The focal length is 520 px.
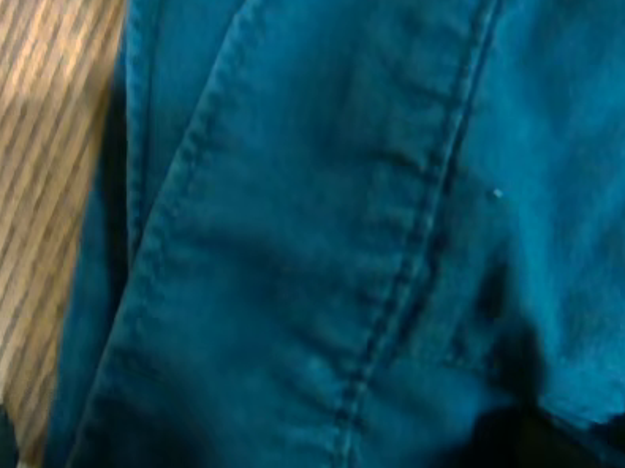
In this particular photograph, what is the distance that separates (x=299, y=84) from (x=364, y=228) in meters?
0.029

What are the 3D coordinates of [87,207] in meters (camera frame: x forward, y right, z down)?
(0.090, -0.041, -0.005)

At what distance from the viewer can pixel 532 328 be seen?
97 mm

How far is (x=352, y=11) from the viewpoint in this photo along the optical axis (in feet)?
0.311

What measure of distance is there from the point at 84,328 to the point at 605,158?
0.102m

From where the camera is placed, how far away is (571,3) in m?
0.100

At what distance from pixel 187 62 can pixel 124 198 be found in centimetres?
2.7

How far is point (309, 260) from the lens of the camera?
0.094 metres

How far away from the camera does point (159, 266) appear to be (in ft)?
0.293

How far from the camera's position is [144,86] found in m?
0.089

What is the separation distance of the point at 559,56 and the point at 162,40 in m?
0.073

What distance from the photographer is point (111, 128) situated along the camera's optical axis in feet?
0.293

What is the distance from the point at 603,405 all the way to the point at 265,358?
64 millimetres

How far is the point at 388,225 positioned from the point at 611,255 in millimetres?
42

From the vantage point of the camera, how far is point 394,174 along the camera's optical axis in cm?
9.5

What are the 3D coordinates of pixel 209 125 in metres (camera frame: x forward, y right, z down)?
(0.090, -0.018, -0.019)

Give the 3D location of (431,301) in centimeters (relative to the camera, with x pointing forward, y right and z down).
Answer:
(9.6, 2.2, 1.2)

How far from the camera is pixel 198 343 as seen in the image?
9.0 centimetres
